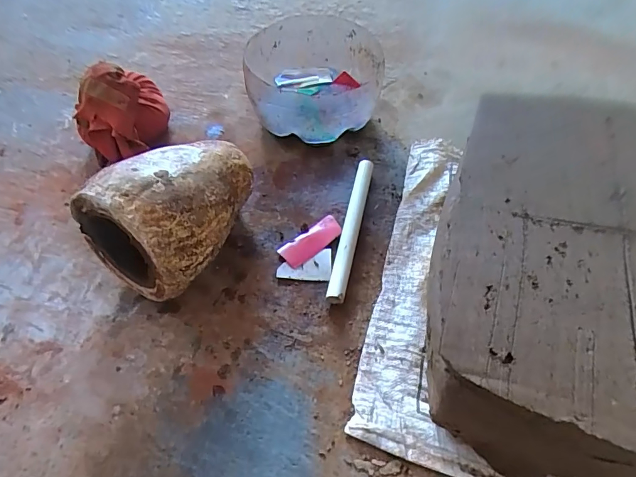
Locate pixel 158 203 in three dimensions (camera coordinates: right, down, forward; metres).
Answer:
(-0.187, -0.040, 0.490)

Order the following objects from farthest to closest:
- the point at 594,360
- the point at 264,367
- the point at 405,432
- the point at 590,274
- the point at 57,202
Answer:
the point at 57,202 > the point at 264,367 > the point at 405,432 > the point at 590,274 > the point at 594,360

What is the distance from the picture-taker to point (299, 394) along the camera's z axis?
0.532m

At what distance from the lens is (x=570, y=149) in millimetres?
512

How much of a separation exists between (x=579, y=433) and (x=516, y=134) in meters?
0.336

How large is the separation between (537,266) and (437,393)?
0.164 m

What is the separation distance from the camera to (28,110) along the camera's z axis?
83.9 cm

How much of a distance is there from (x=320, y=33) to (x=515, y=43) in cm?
45.2

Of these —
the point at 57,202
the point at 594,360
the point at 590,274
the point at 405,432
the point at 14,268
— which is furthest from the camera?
the point at 57,202

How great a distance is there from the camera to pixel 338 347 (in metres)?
0.567

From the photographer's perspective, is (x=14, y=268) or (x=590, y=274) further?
(x=14, y=268)

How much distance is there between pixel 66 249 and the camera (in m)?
0.649

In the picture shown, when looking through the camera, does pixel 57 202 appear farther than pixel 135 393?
Yes

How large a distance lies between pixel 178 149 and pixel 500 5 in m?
0.927

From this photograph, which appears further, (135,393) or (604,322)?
(135,393)

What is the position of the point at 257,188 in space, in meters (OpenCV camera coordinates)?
(-0.103, -0.084, 0.712)

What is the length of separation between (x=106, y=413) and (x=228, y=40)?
804 millimetres

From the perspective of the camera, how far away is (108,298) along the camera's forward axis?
606 mm

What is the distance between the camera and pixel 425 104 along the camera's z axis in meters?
0.839

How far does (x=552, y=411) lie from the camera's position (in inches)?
14.32

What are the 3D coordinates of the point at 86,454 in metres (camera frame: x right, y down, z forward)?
(-0.274, 0.255, 0.491)

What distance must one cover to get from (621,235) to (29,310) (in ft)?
2.459

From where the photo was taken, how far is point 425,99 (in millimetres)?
845
